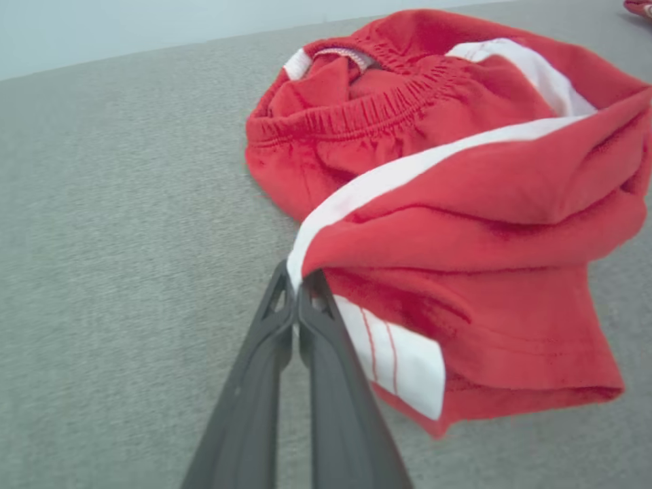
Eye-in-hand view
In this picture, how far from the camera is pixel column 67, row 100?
23.0 cm

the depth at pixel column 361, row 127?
16.8 cm

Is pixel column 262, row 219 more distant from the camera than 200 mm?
No

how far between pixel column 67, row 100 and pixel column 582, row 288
34.2 cm

